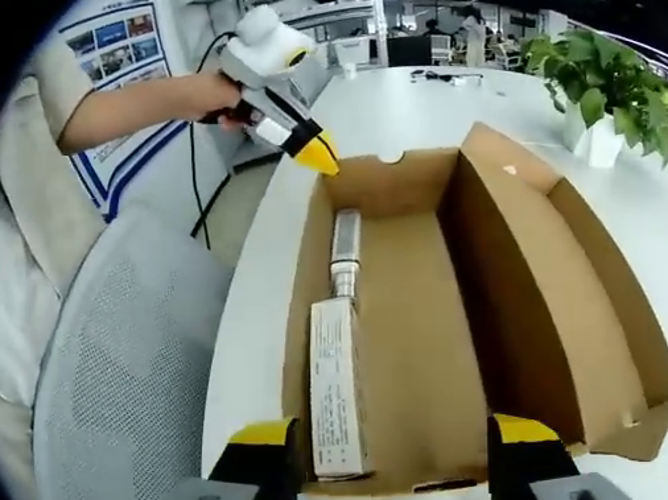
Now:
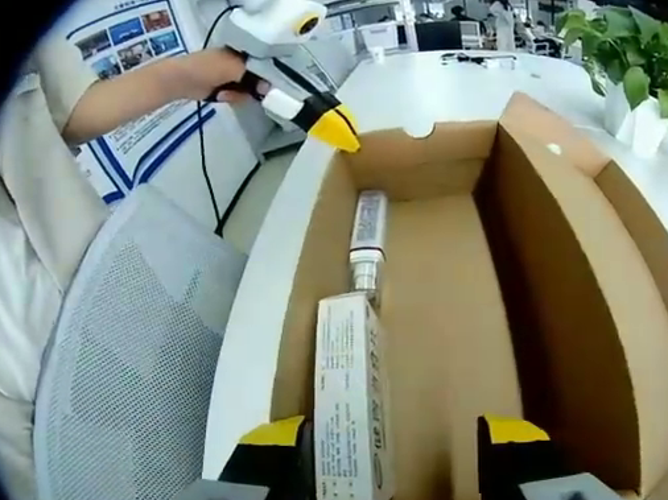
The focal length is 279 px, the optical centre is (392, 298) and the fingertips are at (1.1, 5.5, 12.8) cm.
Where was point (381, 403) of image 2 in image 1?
[362, 387]
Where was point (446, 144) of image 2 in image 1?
[414, 169]
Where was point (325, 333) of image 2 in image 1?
[318, 330]
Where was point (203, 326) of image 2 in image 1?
[193, 328]
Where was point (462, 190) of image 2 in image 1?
[427, 209]
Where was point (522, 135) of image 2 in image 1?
[480, 161]
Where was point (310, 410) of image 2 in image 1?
[305, 395]
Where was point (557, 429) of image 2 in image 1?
[516, 405]
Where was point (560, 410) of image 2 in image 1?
[516, 390]
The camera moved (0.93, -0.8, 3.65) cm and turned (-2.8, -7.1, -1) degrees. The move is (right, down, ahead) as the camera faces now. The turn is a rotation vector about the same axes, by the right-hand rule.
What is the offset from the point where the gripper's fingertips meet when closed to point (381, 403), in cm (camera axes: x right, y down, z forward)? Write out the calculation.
Same point in image 1: (362, 387)
Lens distortion: small
Corrected for the turn = (362, 387) rotated by (2.8, 7.1, 1) degrees = (395, 371)
Parallax in y = 371 - 403 = -32 px
Pixels from centre = 371 - 298 = 73 px
Depth = (focal length * move down - pixels from centre * move ahead) / parallax = (279 * (-0.8) - 73 * 3.65) / (-32) = (-223.2 - 266.45) / (-32) = -489.65 / (-32) = 15.3 cm
Right of the camera: about -0.6 cm
Down from the camera: about 6.1 cm
Offset = (right, down, depth) - fingertips = (-0.6, 6.1, 15.3) - (1.1, 5.5, 12.8) = (-1.7, 0.6, 2.5) cm
Between the fingers? no
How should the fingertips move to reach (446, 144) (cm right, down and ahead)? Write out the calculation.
Same point in image 1: (414, 169)
Lens distortion: too large to triangulate
Depth by eye: about 22.8 cm
Right of the camera: about 5.1 cm
Down from the camera: about -14.4 cm
Offset = (right, down, depth) - fingertips = (5.1, -14.4, 22.8) - (1.1, 5.5, 12.8) = (4.0, -19.9, 10.0) cm
Between the fingers? no
